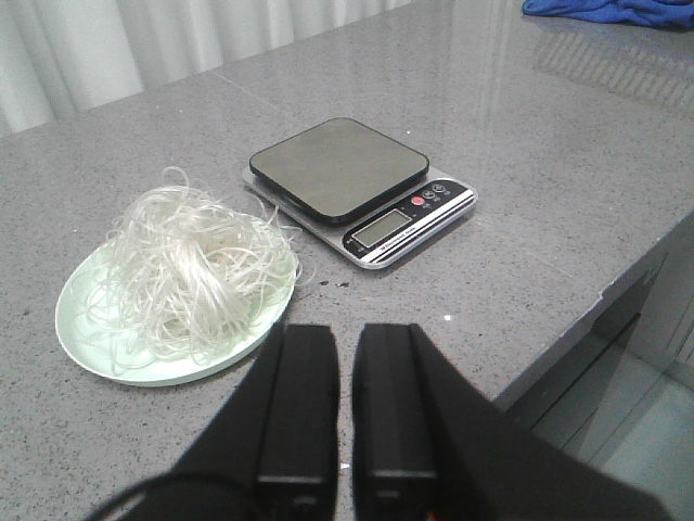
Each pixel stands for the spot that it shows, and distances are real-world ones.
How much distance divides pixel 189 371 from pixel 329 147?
275mm

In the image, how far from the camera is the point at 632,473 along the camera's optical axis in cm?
122.0

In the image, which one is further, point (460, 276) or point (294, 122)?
point (294, 122)

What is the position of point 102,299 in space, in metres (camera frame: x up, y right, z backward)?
(-0.051, -0.199, -0.434)

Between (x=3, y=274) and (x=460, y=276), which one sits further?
(x=3, y=274)

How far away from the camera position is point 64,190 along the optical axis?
577mm

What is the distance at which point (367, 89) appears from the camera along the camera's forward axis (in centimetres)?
73.7

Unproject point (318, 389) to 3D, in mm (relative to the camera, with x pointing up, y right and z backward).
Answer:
(-26, -5, -91)

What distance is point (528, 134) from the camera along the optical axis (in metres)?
0.61

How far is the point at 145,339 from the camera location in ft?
1.24

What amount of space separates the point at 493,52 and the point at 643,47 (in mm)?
218

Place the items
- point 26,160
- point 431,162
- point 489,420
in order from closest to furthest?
point 489,420, point 431,162, point 26,160

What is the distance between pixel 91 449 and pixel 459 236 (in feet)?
1.07

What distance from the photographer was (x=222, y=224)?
0.39 metres

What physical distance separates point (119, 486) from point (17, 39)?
0.58 m

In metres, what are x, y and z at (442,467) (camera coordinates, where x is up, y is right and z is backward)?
(-0.032, 0.013, -0.075)

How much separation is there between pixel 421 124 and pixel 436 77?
13.9 centimetres

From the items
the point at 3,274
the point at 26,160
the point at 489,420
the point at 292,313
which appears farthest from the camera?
the point at 26,160

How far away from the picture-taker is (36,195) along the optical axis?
1.873 feet

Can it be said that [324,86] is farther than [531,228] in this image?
Yes

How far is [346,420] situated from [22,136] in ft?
1.92

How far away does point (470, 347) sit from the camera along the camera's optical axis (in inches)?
15.09

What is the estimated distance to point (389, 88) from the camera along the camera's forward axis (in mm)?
733
